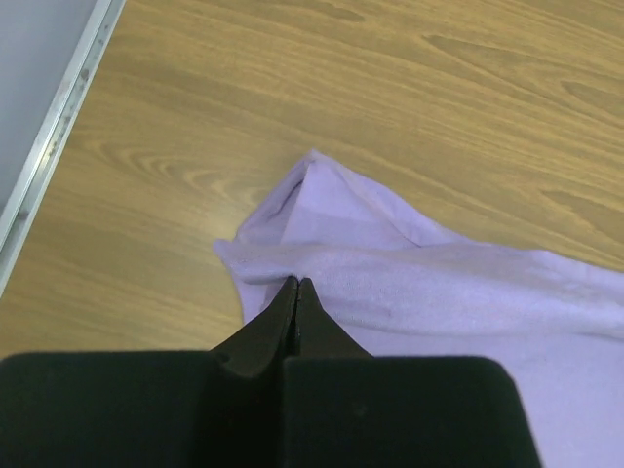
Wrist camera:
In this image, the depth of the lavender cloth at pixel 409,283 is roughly 24.3cm.
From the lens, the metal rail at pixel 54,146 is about 28.3cm away.
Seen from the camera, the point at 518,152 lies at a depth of 30.5cm.
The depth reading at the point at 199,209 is 28.2cm.
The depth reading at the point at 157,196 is 28.0cm.
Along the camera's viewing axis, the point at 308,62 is 29.8cm out.
